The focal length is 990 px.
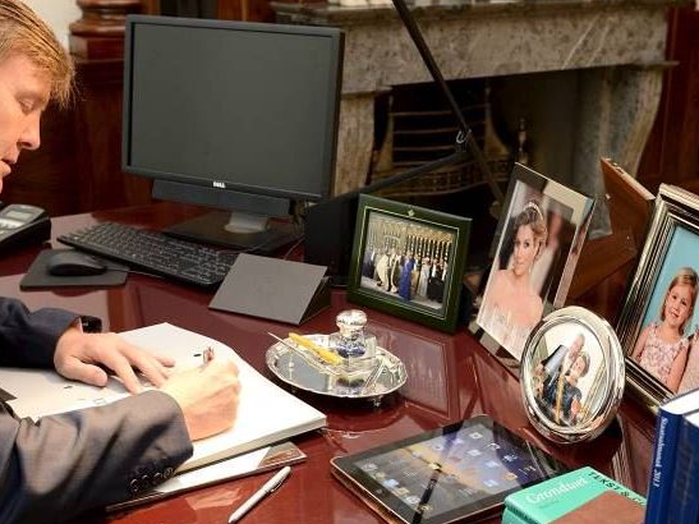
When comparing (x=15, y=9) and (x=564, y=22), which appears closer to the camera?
(x=15, y=9)

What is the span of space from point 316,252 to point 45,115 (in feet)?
5.70

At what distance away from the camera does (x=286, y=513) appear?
1023 mm

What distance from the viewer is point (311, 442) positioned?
1169 millimetres

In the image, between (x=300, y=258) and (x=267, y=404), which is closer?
(x=267, y=404)

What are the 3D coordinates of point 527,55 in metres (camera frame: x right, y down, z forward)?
(0.67, -0.78, 3.74)

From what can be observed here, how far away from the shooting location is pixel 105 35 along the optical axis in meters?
3.06

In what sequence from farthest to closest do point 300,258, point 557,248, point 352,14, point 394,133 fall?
point 394,133 → point 352,14 → point 300,258 → point 557,248

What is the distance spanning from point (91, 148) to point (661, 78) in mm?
2392

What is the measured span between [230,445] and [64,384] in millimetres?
303

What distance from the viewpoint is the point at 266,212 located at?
6.02 ft

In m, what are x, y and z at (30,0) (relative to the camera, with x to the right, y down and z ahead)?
(-0.98, -0.80, 3.08)

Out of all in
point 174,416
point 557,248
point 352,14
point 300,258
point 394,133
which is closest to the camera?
point 174,416

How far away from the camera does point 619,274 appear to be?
1.67m

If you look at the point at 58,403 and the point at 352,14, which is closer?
the point at 58,403

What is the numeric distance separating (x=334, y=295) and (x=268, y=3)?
2050mm

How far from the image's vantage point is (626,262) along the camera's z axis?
58.6 inches

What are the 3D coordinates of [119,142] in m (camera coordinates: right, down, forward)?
(-0.75, -0.39, 3.25)

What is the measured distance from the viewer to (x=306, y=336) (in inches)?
55.5

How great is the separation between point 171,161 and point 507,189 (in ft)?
2.41

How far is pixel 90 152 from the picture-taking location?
10.4 feet

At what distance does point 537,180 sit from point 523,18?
8.06 feet

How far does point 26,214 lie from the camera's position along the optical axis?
6.42 ft
